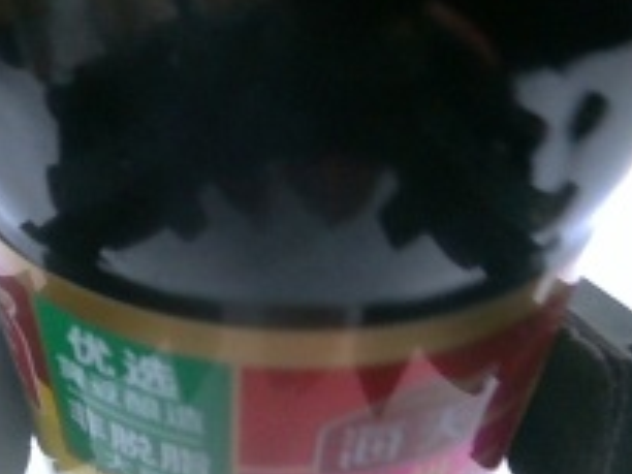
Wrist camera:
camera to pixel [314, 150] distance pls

41 mm

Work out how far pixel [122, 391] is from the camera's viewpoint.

54 mm

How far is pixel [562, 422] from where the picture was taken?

86 mm

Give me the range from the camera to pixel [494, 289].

56 mm

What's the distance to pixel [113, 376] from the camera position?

53 mm

